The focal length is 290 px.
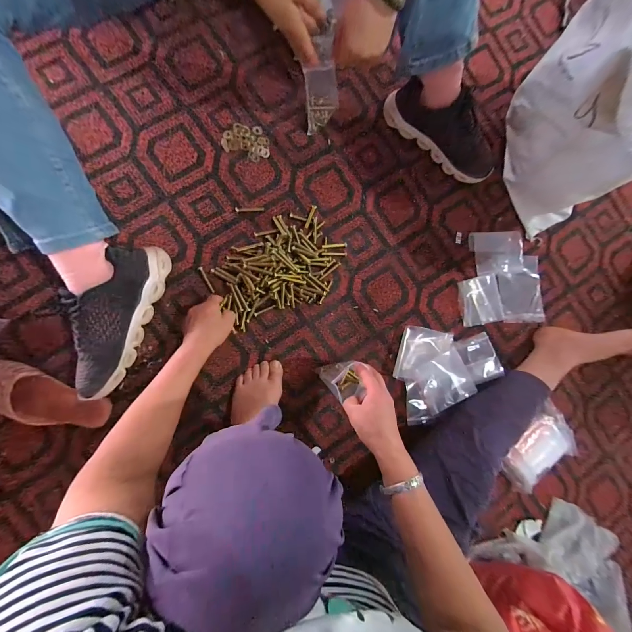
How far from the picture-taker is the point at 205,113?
545 mm

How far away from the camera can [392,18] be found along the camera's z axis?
413mm

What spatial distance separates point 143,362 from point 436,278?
0.59 metres

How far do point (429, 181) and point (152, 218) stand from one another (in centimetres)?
55.6

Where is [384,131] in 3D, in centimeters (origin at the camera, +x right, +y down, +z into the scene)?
(14.0, -37.6, 58.7)

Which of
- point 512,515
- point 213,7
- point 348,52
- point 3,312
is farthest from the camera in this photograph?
point 512,515

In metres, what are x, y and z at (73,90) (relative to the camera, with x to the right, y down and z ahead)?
(-0.439, -0.409, 0.521)

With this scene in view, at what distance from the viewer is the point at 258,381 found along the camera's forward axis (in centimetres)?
52.6

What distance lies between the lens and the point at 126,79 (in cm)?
53.5

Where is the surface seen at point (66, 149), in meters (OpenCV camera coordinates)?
(-0.359, -0.239, 0.412)

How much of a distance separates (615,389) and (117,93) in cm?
124.2

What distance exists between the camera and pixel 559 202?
58.4cm

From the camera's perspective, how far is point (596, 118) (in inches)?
16.03

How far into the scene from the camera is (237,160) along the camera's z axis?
55.4 cm

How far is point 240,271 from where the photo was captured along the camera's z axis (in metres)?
0.53

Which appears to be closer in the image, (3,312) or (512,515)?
(3,312)

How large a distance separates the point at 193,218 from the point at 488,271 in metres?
0.60

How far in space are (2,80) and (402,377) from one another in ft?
2.32

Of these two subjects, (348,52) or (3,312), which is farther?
(3,312)

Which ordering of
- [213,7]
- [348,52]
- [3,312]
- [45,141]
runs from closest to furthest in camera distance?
1. [45,141]
2. [348,52]
3. [3,312]
4. [213,7]

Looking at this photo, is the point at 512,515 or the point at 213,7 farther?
the point at 512,515

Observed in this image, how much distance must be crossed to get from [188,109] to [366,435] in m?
0.65

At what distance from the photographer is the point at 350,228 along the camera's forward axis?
58.8 centimetres
